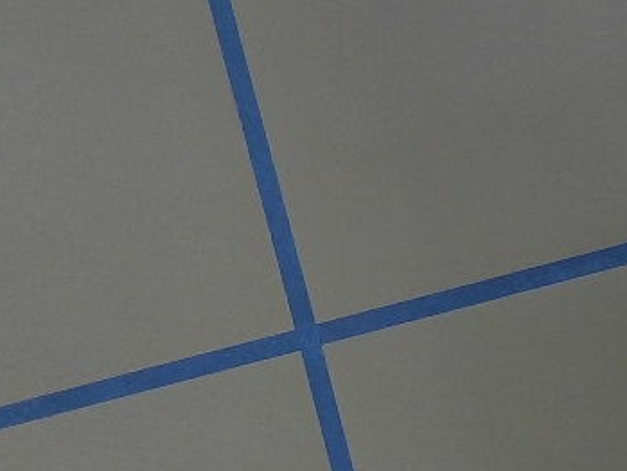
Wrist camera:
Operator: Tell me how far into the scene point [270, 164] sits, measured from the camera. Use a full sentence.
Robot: The depth of point [270, 164] is 15.6 inches.
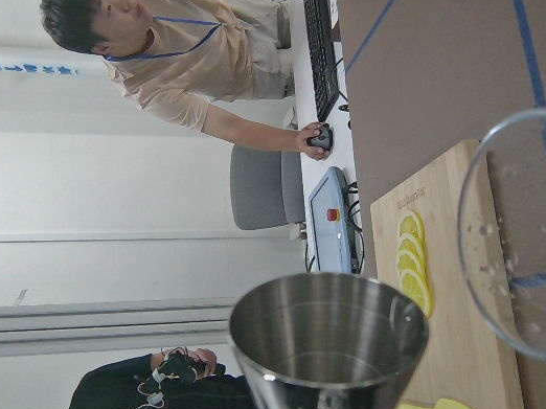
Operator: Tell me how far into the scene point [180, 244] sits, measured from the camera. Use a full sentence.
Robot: The depth of point [180, 244] is 103.4 inches.
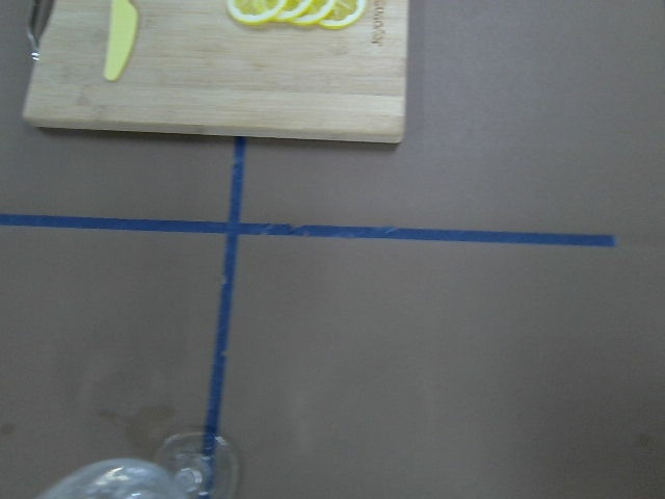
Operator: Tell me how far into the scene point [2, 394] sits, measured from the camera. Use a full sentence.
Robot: The depth of point [2, 394] is 14.9 inches.
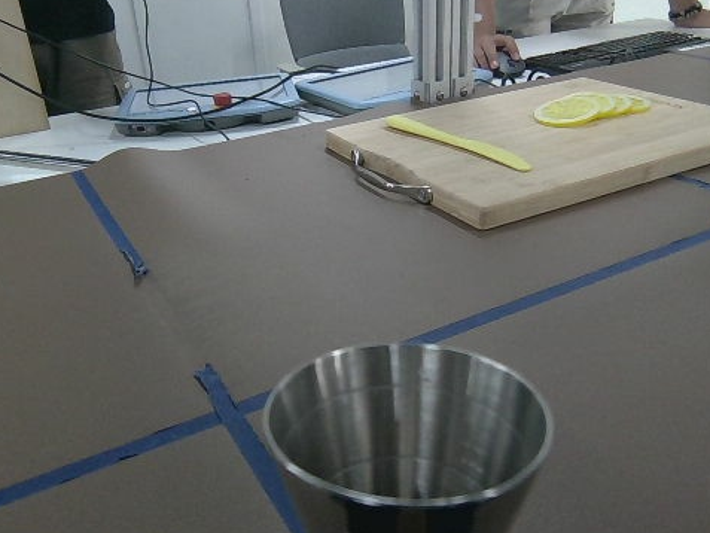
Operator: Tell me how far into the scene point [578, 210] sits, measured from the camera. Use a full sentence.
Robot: The depth of point [578, 210] is 19.5 inches.
